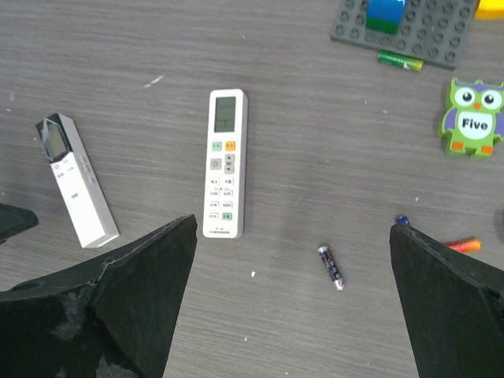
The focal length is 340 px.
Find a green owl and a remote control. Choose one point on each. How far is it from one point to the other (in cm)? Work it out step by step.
Green owl: at (473, 127), depth ≈ 30.4 cm
Remote control: at (227, 108), depth ≈ 34.3 cm
Offset in the image plane ≈ 23.0 cm
Depth offset = 34.3 - 30.4 = 3.9 cm
Total distance = sqrt(offset in the image plane^2 + depth offset^2) = sqrt(23.0^2 + 3.9^2) = 23.3 cm
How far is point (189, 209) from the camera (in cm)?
35.5
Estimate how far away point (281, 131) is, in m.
0.351
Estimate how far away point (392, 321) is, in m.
0.311
